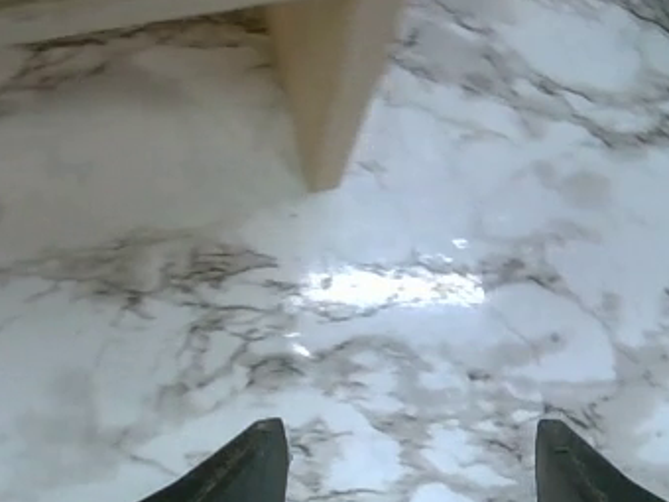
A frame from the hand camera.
How far does point (640, 396) sit from point (77, 284)?
(A) 28.1 cm (B) 16.8 cm
(A)

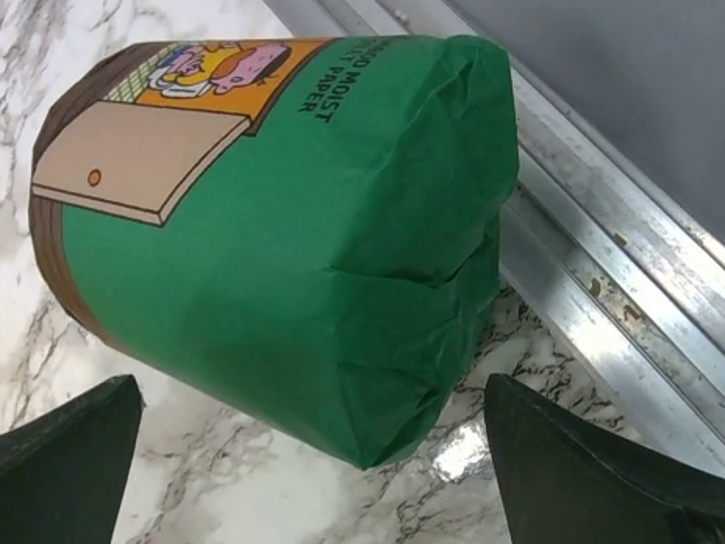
How far does point (72, 111) sit from point (719, 119)?
(A) 10.2 cm (B) 22.1 cm
(B)

